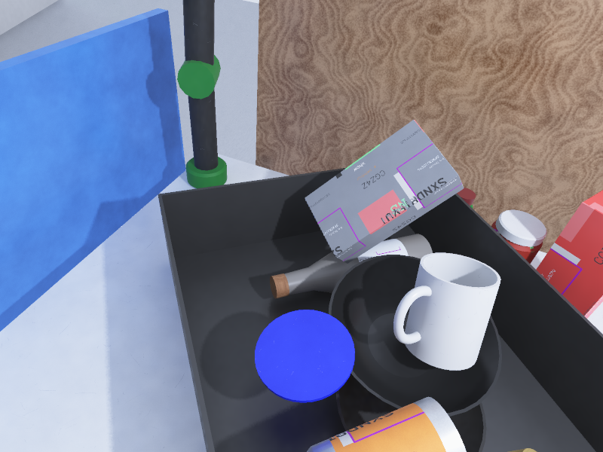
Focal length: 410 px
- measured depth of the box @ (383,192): 51 centimetres.
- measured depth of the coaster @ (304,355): 41 centimetres.
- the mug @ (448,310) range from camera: 41 centimetres.
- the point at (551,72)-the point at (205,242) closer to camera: The point at (205,242).
